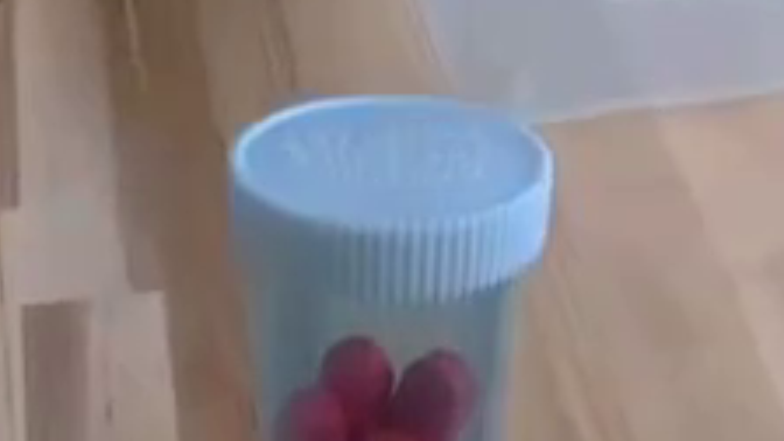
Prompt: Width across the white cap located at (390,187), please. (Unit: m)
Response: Approximately 0.023 m.

